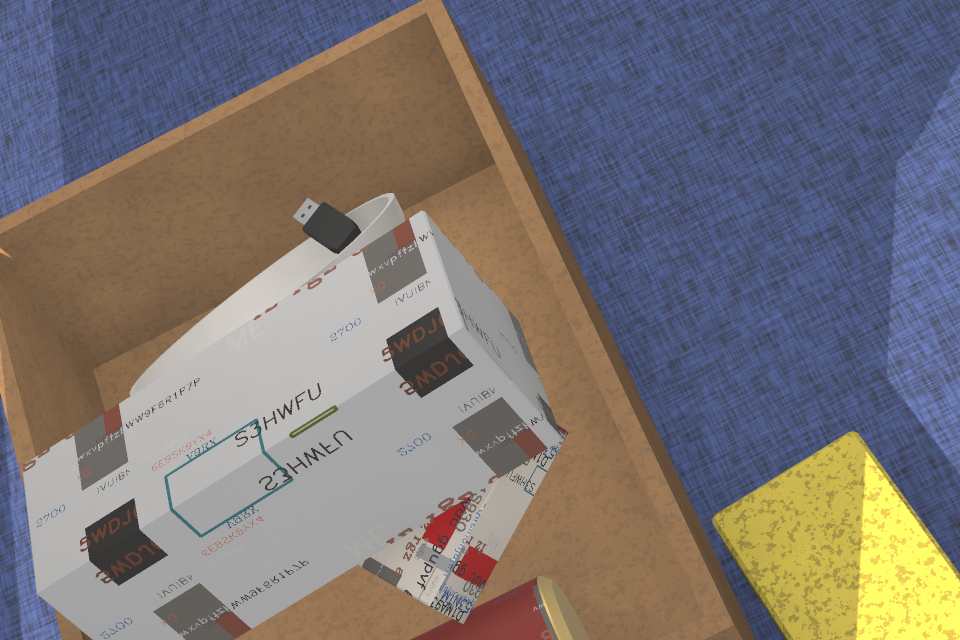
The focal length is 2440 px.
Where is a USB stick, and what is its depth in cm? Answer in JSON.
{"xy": [327, 225], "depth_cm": 116.5}
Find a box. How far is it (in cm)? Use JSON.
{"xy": [288, 448], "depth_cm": 96.2}
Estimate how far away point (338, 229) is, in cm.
116.0
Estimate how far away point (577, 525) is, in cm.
111.3
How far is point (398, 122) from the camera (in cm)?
120.6
